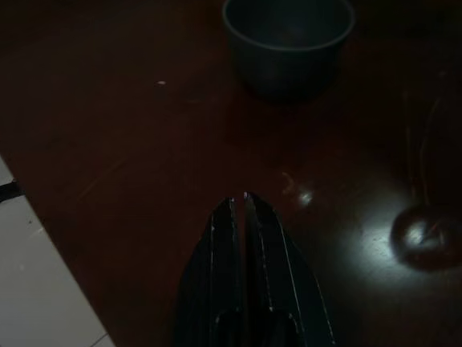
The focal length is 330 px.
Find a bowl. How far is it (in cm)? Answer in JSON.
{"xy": [287, 29], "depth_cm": 29.3}
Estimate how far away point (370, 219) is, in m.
0.215
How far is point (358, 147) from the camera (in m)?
0.250
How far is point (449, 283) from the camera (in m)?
0.189
